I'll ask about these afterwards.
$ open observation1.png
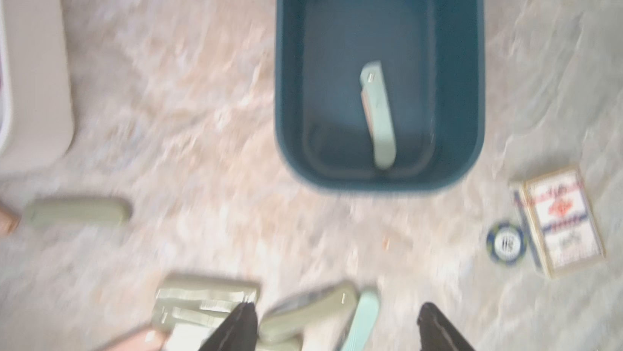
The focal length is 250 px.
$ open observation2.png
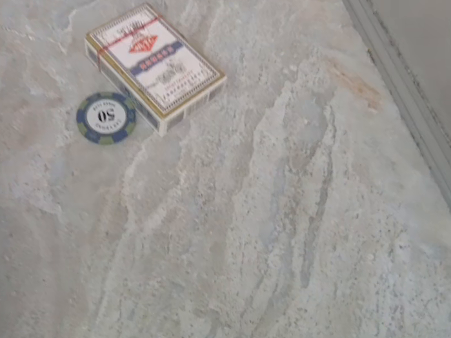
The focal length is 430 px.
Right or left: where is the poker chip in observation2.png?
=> Left.
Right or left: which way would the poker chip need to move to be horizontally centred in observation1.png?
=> Left.
